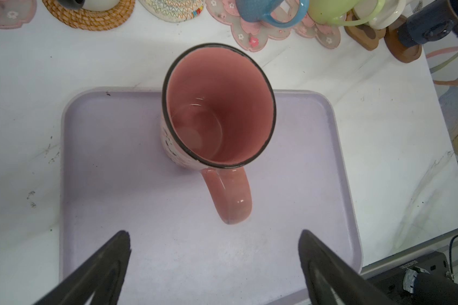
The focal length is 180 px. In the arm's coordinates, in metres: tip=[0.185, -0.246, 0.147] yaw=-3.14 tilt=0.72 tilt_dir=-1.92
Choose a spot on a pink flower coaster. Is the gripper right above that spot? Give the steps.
Pink flower coaster: at (5, 9)
Spot straight below the gripper: (180, 207)
Error right in the picture ≈ -0.202 m
Error up in the picture ≈ 0.205 m
Picture right, in the arm's axes = (cos(yaw), sin(yaw)) = (cos(-3.14), sin(-3.14)) = (-1.000, -0.002)
Picture up, in the arm's axes = (-sin(yaw), cos(yaw)) = (0.002, -1.000)
Move = error right · picture right + error up · picture up = -0.202 · (-1.000, -0.002) + 0.205 · (0.002, -1.000) = (0.202, -0.205) m
New position = tip + move = (0.185, -0.246) + (0.202, -0.205) = (0.387, -0.451) m
Distance to move = √(0.202² + (-0.205)²) = 0.288 m
Lined up (within 0.02 m)? 0.288 ≥ 0.02, so no
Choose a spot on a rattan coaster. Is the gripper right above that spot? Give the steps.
Rattan coaster: at (84, 19)
Spot straight below the gripper: (180, 207)
Error right in the picture ≈ -0.125 m
Error up in the picture ≈ 0.212 m
Picture right, in the arm's axes = (cos(yaw), sin(yaw)) = (cos(-3.14), sin(-3.14)) = (-1.000, -0.002)
Picture up, in the arm's axes = (-sin(yaw), cos(yaw)) = (0.002, -1.000)
Move = error right · picture right + error up · picture up = -0.125 · (-1.000, -0.002) + 0.212 · (0.002, -1.000) = (0.125, -0.212) m
New position = tip + move = (0.185, -0.246) + (0.125, -0.212) = (0.310, -0.458) m
Distance to move = √(0.125² + (-0.212)²) = 0.246 m
Lined up (within 0.02 m)? 0.246 ≥ 0.02, so no
